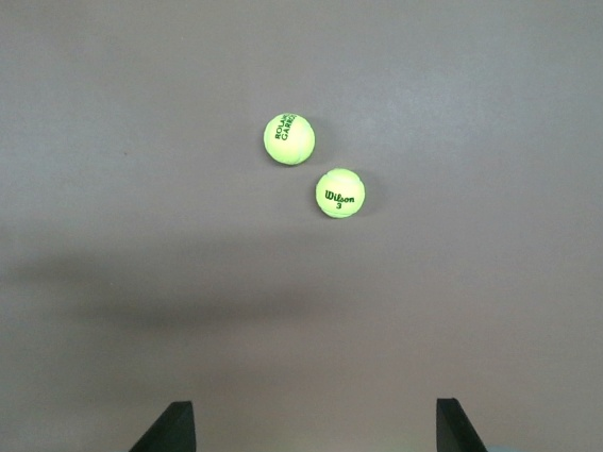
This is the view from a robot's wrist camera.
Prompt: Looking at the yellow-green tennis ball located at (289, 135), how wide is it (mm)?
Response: 65 mm.

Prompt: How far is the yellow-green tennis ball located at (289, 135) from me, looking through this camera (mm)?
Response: 528 mm.

